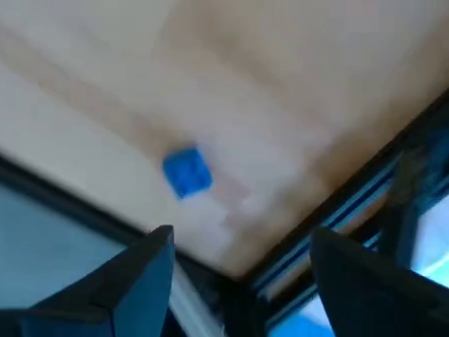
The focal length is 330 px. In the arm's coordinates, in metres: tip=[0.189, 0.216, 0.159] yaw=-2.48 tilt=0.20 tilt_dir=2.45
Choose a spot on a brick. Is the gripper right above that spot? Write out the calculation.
Brick: at (186, 172)
Where the gripper would land: (216, 87)
Error right in the picture ≈ -0.026 m
Error up in the picture ≈ -0.067 m
Picture right, in the arm's axes = (cos(yaw), sin(yaw)) = (cos(-2.48), sin(-2.48)) = (-0.789, -0.614)
Picture up, in the arm's axes = (-sin(yaw), cos(yaw)) = (0.614, -0.789)
Move = error right × picture right + error up × picture up = -0.026 × (-0.789, -0.614) + (-0.067) × (0.614, -0.789) = (-0.021, 0.069) m
Goal = tip + move = (0.189, 0.216) + (-0.021, 0.069) = (0.168, 0.285) m
Distance to move = √((-0.021)² + 0.069²) = 0.072 m
Lined up (within 0.02 m)? 0.072 ≥ 0.02, so no
